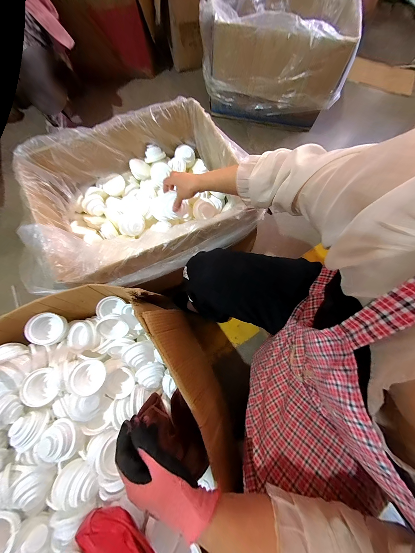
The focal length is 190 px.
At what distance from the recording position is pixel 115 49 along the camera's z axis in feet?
3.296

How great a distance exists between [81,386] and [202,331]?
43.6cm

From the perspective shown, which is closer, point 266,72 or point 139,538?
point 139,538

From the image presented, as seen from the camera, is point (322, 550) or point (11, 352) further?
point (11, 352)

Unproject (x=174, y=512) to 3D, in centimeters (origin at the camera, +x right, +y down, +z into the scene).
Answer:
(-4.0, 28.0, 23.1)

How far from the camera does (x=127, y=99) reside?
1.128 metres

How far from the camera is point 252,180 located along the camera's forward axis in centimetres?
37.2

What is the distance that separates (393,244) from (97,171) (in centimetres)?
79.2

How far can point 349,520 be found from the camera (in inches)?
9.62

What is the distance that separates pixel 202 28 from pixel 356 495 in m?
1.463

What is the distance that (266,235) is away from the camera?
0.860 metres

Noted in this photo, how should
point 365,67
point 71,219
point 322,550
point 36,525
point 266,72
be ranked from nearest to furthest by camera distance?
point 322,550 < point 36,525 < point 71,219 < point 266,72 < point 365,67

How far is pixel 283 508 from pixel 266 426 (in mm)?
122

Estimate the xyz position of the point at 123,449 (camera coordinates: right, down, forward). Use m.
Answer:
(-0.120, 0.246, 0.277)

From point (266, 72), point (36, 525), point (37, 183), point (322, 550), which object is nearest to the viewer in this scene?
point (322, 550)

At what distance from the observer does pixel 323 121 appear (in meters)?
1.072

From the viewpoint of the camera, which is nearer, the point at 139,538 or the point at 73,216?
the point at 139,538

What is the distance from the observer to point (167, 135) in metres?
0.688

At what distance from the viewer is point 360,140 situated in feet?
3.672

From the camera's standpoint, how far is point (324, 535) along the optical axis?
9.15 inches

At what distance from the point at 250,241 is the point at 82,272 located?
508 mm

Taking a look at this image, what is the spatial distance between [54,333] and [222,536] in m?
0.525

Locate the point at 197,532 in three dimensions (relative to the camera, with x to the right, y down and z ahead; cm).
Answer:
(-1.2, 29.9, 22.7)
